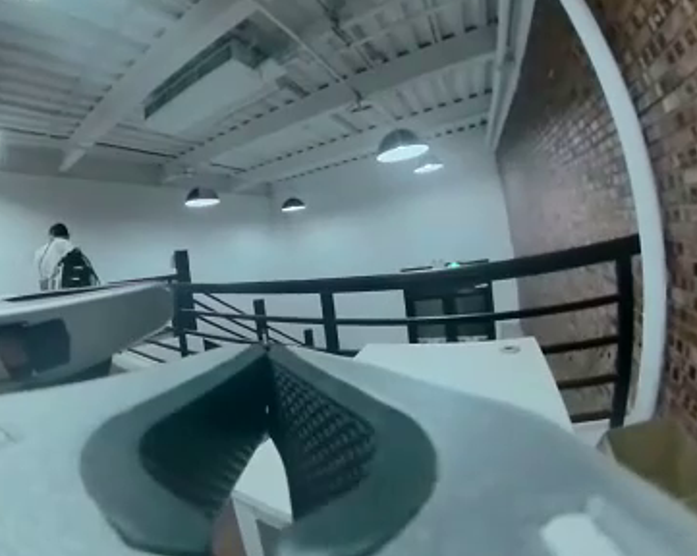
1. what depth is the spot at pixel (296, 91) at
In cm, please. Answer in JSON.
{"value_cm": 292.6}
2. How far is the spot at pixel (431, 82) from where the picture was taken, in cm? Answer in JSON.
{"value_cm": 344.4}
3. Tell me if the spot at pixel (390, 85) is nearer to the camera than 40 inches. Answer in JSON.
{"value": false}
